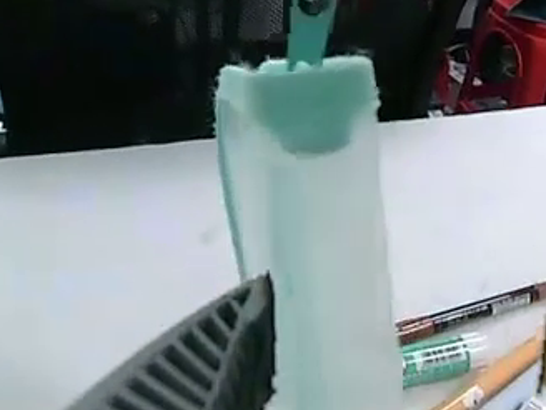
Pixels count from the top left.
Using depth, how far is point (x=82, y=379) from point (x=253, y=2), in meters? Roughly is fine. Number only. 0.37
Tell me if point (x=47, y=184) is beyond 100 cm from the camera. No.
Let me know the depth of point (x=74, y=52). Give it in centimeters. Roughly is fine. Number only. 67
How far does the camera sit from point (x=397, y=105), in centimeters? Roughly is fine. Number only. 82
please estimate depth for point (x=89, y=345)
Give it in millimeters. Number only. 406
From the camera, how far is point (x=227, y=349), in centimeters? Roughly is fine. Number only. 11
